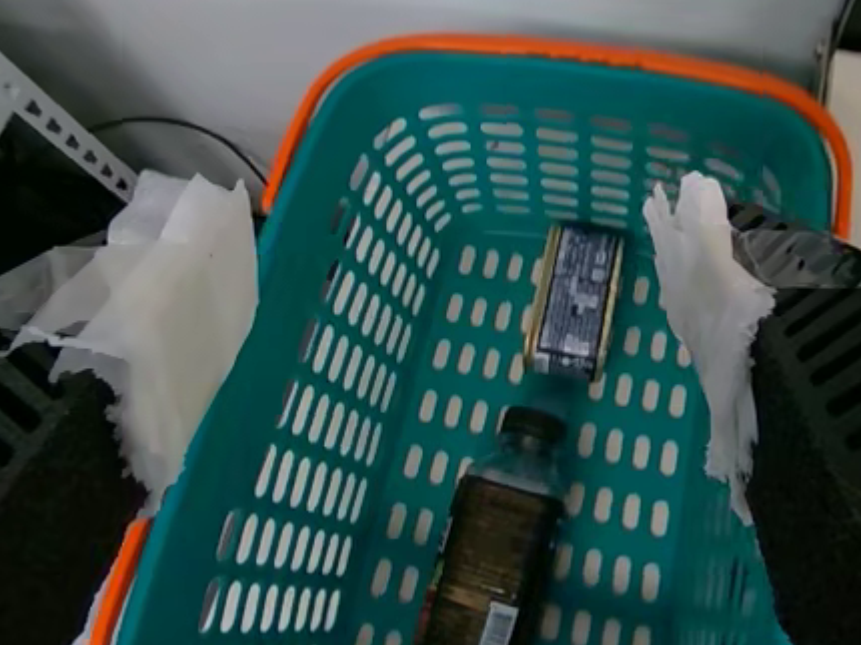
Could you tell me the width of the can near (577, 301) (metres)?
0.051 metres
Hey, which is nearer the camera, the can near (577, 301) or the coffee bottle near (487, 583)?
The coffee bottle
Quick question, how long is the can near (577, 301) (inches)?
3.9 inches
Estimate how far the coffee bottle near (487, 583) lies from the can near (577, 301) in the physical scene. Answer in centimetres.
17.3 centimetres
